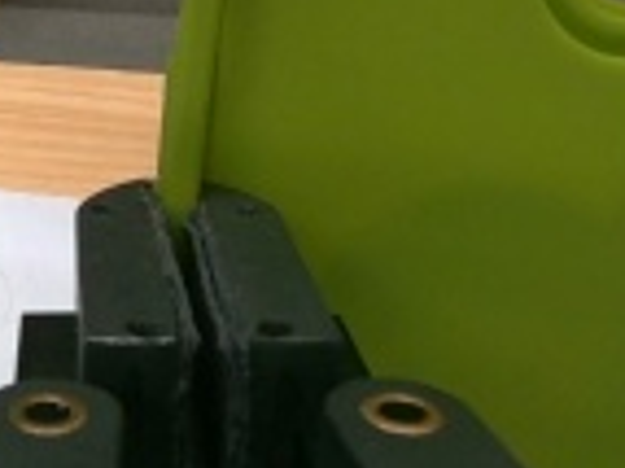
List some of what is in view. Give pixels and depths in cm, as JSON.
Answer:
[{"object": "green phone case", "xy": [526, 181], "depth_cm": 12.1}]

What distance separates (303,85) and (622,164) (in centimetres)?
3.9

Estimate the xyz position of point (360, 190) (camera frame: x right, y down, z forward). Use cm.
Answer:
(0.5, -0.5, 11.9)

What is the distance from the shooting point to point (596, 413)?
13.4 centimetres

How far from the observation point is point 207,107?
10.0 centimetres

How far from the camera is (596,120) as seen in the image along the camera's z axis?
12.0 centimetres

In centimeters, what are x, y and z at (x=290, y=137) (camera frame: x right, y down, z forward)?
(-0.3, -1.1, 11.5)

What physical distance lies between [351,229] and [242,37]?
0.028 m

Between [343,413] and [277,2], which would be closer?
[343,413]

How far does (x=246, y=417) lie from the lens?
0.076 metres

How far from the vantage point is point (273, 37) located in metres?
0.110

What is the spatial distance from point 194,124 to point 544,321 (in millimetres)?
54

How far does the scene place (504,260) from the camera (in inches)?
4.90

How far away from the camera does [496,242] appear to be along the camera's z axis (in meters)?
0.123

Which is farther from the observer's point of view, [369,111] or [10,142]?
[10,142]

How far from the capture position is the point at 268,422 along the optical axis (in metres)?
0.076

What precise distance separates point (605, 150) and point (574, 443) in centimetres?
4.0

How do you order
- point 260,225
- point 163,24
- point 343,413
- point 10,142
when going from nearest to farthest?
point 343,413
point 260,225
point 10,142
point 163,24
